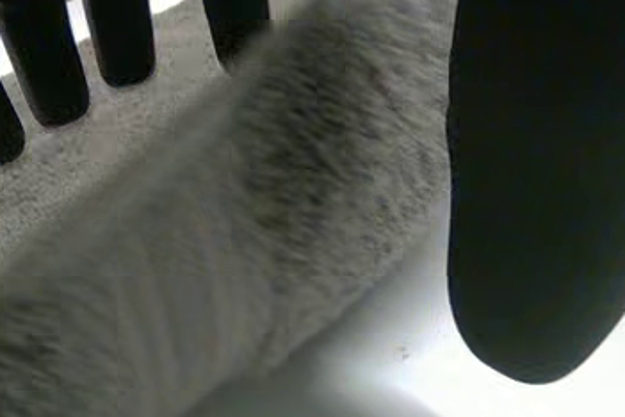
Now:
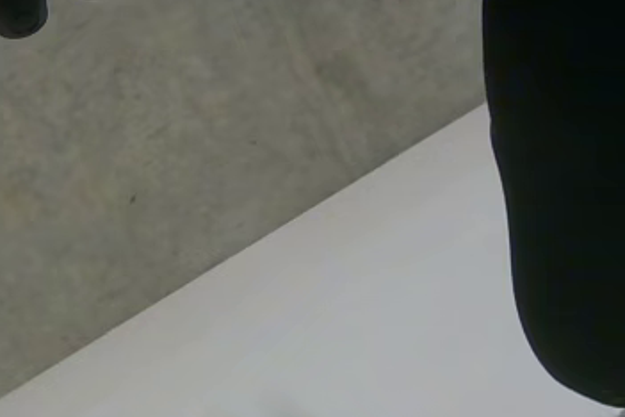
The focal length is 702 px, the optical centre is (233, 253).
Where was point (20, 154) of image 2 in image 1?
out of view
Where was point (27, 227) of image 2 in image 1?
out of view
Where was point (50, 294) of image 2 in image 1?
out of view
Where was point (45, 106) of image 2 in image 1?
out of view
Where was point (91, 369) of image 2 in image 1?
out of view
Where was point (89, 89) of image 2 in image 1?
out of view
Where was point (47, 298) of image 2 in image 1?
out of view
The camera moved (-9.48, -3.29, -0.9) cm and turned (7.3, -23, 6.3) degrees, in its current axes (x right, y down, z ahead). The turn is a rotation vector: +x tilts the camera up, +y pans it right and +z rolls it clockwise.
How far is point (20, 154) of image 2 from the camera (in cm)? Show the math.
Same point in image 1: out of view, so can't triangulate
Depth ≈ 64.6 cm
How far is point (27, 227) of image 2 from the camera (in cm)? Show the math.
Same point in image 1: out of view, so can't triangulate
Depth ≈ 66.0 cm
